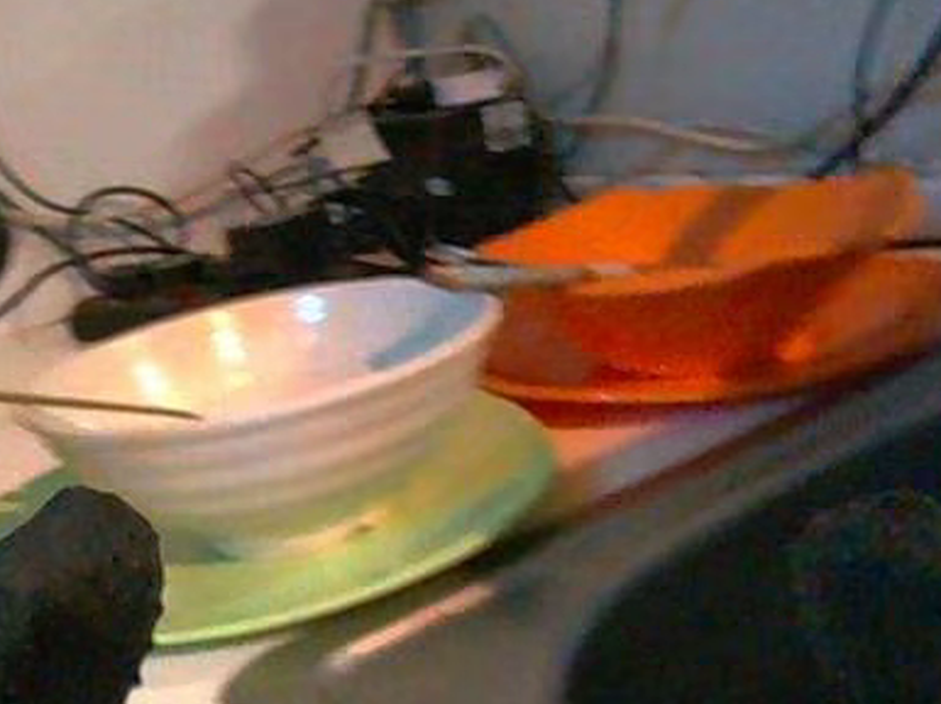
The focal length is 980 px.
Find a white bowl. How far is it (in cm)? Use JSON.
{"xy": [233, 482], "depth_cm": 28.3}
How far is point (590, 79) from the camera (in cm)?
72.1
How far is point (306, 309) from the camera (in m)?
0.403
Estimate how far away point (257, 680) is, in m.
0.266
